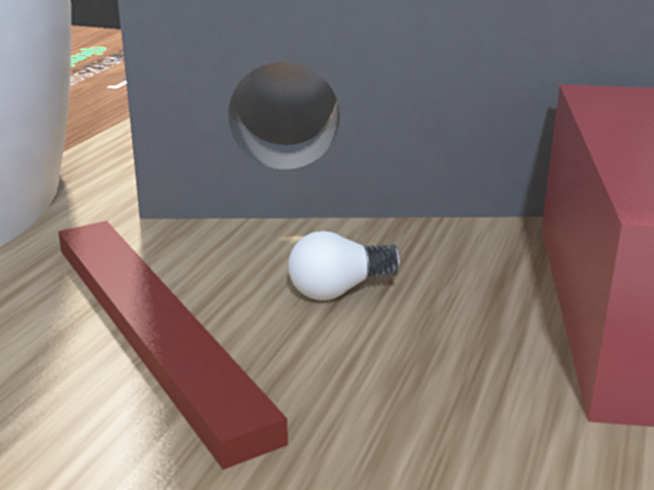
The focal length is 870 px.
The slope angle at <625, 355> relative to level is 90°.
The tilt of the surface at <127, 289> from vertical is 90°.
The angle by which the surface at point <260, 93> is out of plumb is 0°.
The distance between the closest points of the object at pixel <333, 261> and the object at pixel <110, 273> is 4 centimeters.
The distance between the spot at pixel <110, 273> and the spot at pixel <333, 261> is 8 centimeters.
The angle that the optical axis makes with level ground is 26°.
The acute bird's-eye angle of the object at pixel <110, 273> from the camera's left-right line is 59°.
